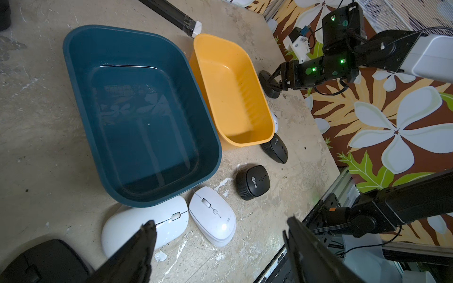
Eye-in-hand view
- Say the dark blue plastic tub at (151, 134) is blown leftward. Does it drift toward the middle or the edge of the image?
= the edge
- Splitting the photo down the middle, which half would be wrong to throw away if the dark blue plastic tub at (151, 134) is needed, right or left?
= left
